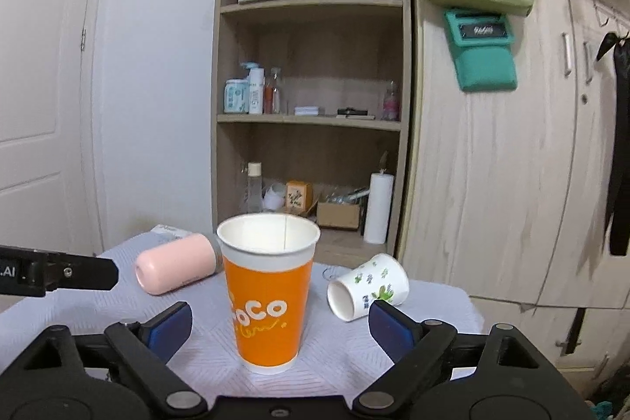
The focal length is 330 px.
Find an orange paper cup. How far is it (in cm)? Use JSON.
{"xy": [255, 257], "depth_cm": 23.3}
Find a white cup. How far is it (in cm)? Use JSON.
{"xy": [381, 277], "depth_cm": 36.8}
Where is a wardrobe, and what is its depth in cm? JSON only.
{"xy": [502, 220], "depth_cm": 59.0}
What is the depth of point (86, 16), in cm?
106.8
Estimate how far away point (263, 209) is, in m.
1.021
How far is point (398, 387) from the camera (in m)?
0.060
